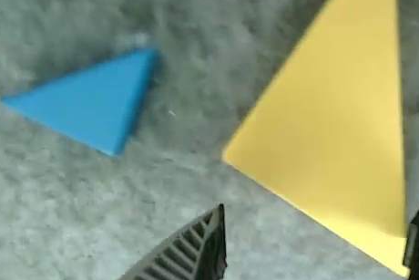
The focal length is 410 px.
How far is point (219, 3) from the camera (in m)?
0.11
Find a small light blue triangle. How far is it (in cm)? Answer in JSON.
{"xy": [93, 106], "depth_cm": 12.0}
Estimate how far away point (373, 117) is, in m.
0.12
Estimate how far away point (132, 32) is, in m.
0.12
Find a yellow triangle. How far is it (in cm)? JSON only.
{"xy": [343, 128], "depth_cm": 12.0}
